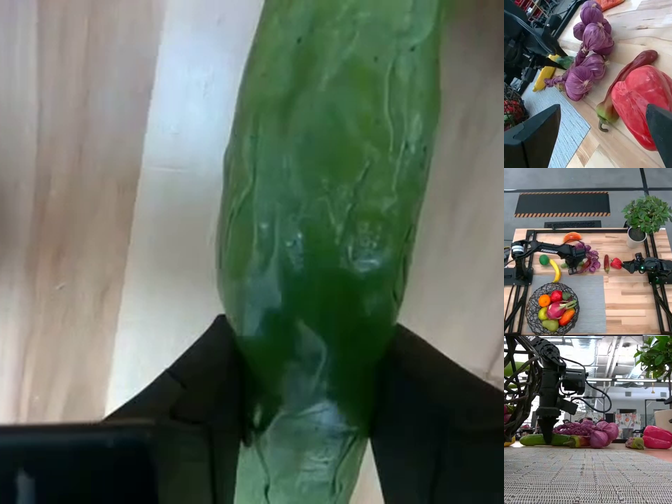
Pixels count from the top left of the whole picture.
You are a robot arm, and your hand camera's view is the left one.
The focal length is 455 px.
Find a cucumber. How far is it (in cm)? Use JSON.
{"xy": [332, 223], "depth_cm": 7.5}
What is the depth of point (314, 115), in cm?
7.2
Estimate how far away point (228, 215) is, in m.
0.082
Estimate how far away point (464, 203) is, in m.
0.107
